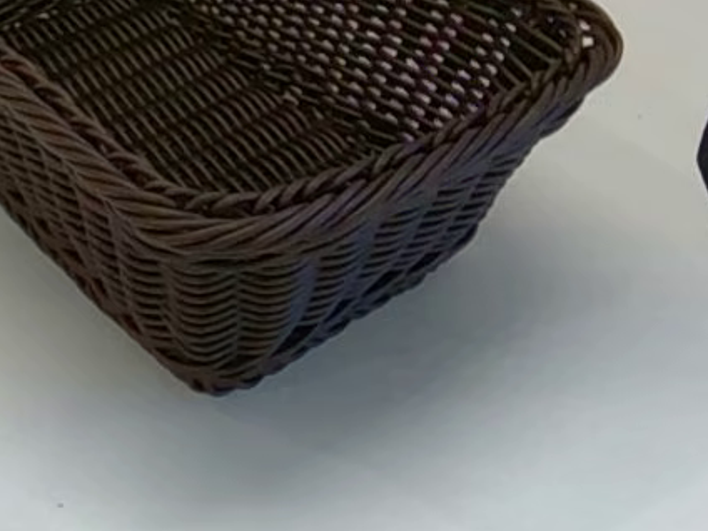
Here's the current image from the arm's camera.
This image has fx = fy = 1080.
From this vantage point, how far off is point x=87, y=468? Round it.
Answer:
0.30 m
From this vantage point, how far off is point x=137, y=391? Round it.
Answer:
0.32 m
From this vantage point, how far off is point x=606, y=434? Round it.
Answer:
0.33 m
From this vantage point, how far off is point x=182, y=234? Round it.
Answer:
0.26 m
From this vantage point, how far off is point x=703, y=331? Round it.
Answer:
0.37 m
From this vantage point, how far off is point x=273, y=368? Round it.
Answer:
0.32 m
